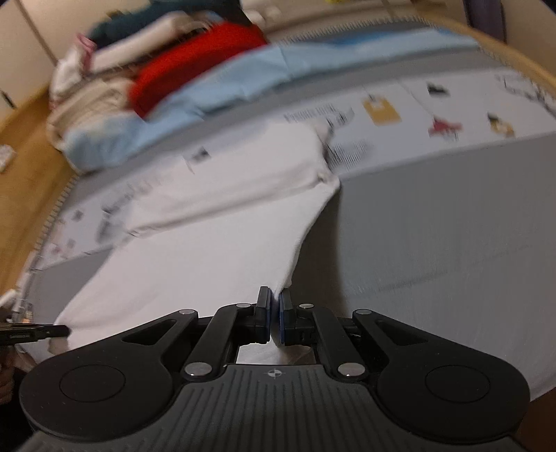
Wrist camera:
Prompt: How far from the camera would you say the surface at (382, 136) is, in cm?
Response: 43.8cm

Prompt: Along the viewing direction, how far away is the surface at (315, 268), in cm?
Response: 33.7cm

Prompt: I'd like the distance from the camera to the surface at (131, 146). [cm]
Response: 93.0cm

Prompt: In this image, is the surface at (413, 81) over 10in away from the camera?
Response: Yep

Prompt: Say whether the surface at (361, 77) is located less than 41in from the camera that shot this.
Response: Yep

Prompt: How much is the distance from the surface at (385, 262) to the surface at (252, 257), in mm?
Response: 178mm

